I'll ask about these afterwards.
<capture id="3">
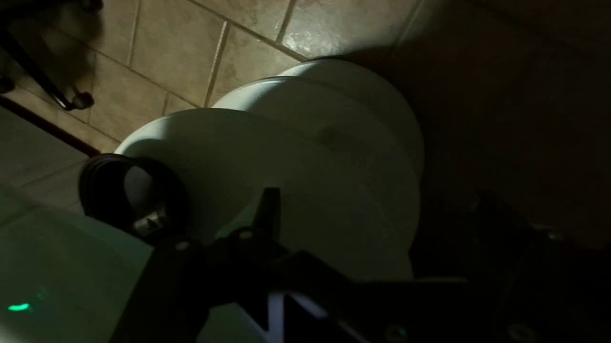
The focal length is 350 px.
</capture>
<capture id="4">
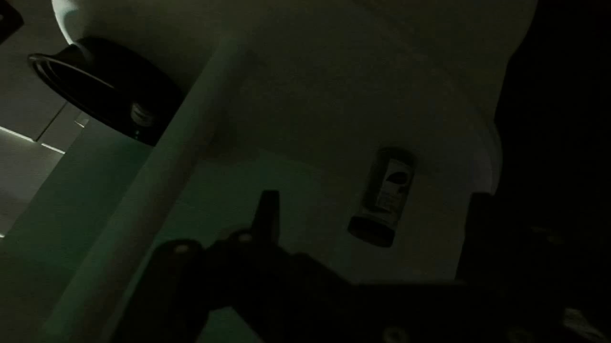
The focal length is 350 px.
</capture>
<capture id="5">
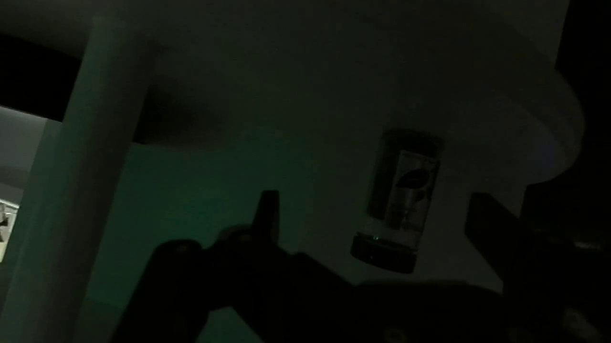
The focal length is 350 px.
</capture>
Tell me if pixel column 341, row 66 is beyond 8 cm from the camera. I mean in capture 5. Yes.
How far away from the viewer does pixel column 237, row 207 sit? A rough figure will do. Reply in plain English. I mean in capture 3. In camera coordinates, pixel column 237, row 207 has a depth of 50 cm.
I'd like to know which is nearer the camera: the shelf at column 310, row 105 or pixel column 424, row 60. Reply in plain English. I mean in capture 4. Looking at the shelf at column 310, row 105 and pixel column 424, row 60, what sits nearer the lens is pixel column 424, row 60.
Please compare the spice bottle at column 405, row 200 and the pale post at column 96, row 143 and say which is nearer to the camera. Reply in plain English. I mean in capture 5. From the camera's viewpoint, the closer of the spice bottle at column 405, row 200 and the pale post at column 96, row 143 is the pale post.
